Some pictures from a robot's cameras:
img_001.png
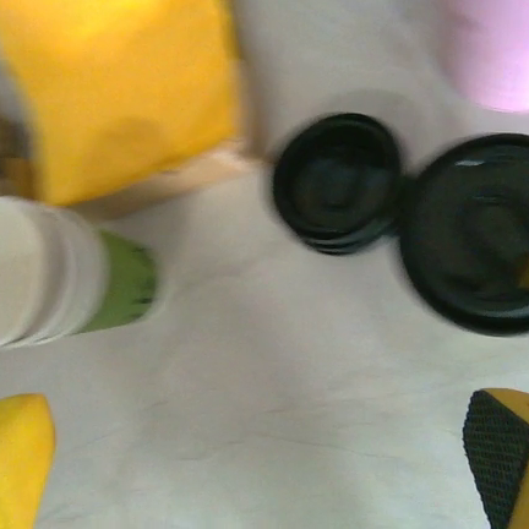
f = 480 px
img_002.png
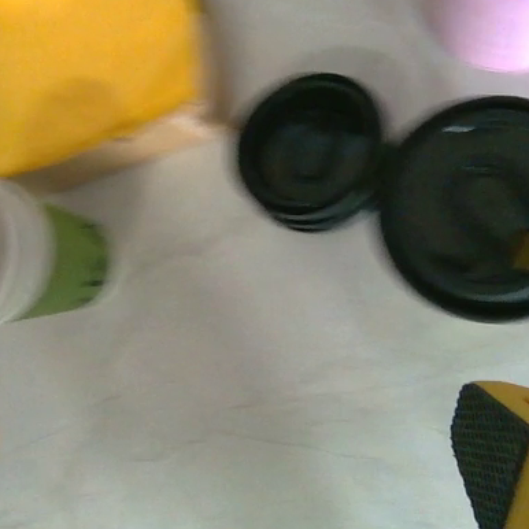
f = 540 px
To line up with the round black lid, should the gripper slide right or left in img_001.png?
Right
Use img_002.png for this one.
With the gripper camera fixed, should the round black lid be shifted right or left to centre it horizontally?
Left
